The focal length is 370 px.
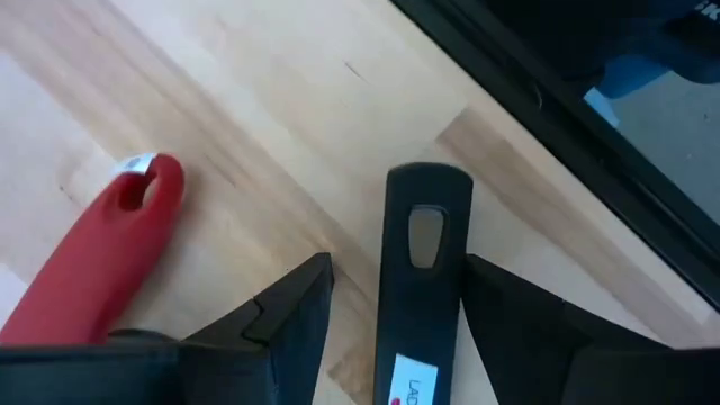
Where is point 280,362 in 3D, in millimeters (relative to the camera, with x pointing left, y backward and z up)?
(14, -63, -27)

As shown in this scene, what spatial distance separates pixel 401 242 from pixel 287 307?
0.042 meters

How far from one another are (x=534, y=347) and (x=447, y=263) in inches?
1.45

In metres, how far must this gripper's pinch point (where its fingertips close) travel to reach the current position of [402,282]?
0.008

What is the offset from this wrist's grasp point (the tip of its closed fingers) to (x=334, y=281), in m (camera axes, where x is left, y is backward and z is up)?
(0.019, -0.003, -0.004)

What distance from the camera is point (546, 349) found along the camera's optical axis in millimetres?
65

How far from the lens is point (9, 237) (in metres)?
0.110

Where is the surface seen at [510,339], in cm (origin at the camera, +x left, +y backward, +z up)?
(-3.1, -7.7, -2.8)

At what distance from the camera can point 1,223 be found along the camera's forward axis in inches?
4.30

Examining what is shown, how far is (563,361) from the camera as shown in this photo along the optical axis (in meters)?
0.060

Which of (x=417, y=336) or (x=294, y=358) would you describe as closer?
(x=294, y=358)

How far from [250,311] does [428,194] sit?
57 millimetres

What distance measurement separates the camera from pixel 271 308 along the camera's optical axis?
70mm

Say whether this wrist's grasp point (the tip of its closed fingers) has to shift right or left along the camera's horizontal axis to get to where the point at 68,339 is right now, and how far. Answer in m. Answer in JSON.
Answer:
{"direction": "left", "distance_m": 0.087}

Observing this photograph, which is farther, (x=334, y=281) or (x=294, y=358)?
(x=334, y=281)

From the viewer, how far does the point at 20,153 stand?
0.109 m

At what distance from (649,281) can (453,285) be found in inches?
2.67

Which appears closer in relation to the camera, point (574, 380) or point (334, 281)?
point (574, 380)

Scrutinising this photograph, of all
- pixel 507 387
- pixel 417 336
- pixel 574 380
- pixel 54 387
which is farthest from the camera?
pixel 417 336

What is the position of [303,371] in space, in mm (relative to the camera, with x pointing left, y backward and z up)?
(13, -77, -35)

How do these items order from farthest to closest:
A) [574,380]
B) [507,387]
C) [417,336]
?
[417,336] > [507,387] > [574,380]

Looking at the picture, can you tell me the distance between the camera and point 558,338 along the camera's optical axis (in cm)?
6.2

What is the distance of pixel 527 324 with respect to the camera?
0.071 meters

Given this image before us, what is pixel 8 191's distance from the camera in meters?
0.109

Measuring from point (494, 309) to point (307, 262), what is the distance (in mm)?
48

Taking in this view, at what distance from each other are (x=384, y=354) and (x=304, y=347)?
34 millimetres
